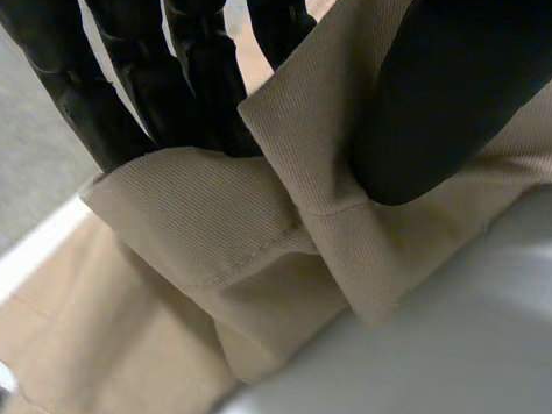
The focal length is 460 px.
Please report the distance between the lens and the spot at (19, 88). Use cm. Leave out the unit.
52

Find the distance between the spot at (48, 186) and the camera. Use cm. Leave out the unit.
55

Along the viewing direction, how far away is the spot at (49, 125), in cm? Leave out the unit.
54

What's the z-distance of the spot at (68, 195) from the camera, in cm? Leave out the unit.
57

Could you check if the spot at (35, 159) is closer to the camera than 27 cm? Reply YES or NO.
NO.

